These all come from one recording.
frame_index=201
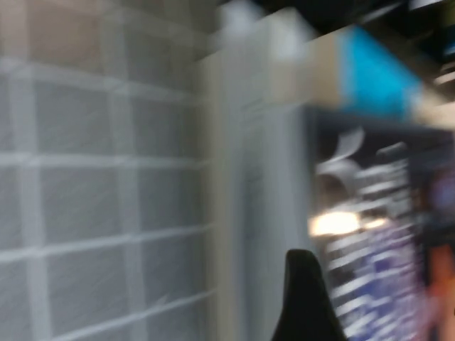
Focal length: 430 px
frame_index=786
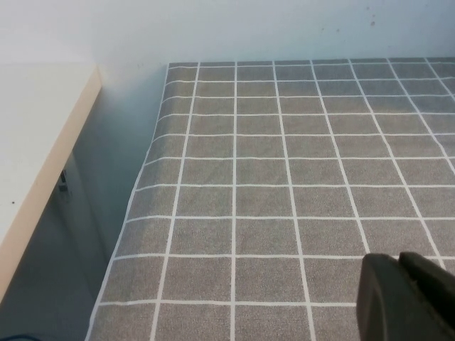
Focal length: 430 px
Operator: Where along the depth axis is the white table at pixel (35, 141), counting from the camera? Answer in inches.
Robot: roughly 18.0 in
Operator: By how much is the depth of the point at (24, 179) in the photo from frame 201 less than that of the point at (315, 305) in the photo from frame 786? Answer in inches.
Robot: 5.0 in
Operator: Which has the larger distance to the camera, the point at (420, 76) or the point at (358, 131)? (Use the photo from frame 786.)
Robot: the point at (420, 76)
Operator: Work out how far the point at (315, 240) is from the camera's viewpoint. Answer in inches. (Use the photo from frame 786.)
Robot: roughly 13.9 in
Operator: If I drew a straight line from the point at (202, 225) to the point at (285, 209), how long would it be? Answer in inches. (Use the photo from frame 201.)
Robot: roughly 2.4 in
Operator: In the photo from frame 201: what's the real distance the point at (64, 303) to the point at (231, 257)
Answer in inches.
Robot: roughly 3.7 in
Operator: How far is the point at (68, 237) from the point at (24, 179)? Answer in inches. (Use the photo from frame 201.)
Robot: roughly 1.2 in
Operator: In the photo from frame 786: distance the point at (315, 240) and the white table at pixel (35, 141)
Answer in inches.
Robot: roughly 12.1 in
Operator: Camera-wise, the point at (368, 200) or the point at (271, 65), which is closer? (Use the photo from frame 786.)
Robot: the point at (368, 200)
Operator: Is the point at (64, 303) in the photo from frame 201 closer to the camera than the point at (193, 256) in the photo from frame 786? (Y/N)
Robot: Y
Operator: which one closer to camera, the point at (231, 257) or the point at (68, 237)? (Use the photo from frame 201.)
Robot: the point at (68, 237)
